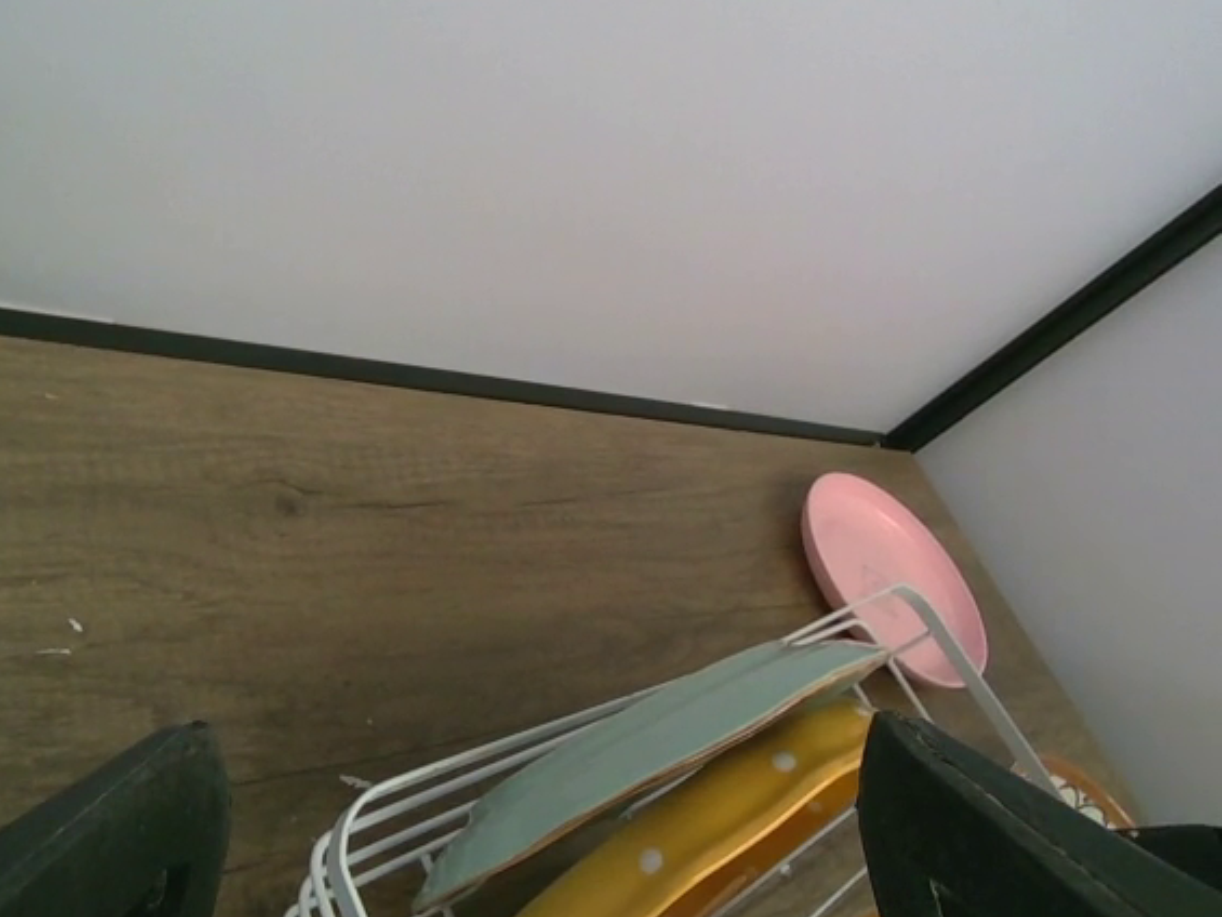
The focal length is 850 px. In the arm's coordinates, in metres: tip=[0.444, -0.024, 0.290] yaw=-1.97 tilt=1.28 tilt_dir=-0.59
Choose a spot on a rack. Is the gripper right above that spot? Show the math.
Rack: at (336, 887)
Spot straight below the gripper: below the image
Gap right in the image ~ 0.034 m
Gap up in the image ~ 0.040 m
Image right, in the arm's axes = (cos(yaw), sin(yaw)) = (cos(-1.97), sin(-1.97)) = (-0.389, -0.921)
Image up, in the arm's axes = (-sin(yaw), cos(yaw)) = (0.921, -0.389)
Move = gap right * image right + gap up * image up = 0.034 * (-0.389, -0.921) + 0.040 * (0.921, -0.389) = (0.024, -0.047) m
Target = tip + move = (0.444, -0.024) + (0.024, -0.047) = (0.468, -0.071) m
Distance to move = sqrt(0.024**2 + (-0.047)**2) = 0.053 m
Lined up (within 0.02 m)? 0.053 >= 0.02, so no
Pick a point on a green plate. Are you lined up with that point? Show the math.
Green plate: at (714, 706)
Spot straight below the gripper: below the image
Gap right in the image ~ 0.115 m
Gap up in the image ~ 0.084 m
Image right, in the arm's axes = (cos(yaw), sin(yaw)) = (cos(-1.97), sin(-1.97)) = (-0.389, -0.921)
Image up, in the arm's axes = (-sin(yaw), cos(yaw)) = (0.921, -0.389)
Move = gap right * image right + gap up * image up = 0.115 * (-0.389, -0.921) + 0.084 * (0.921, -0.389) = (0.033, -0.139) m
Target = tip + move = (0.444, -0.024) + (0.033, -0.139) = (0.477, -0.163) m
Distance to move = sqrt(0.033**2 + (-0.139)**2) = 0.143 m
Lined up (within 0.02 m)? 0.143 >= 0.02, so no
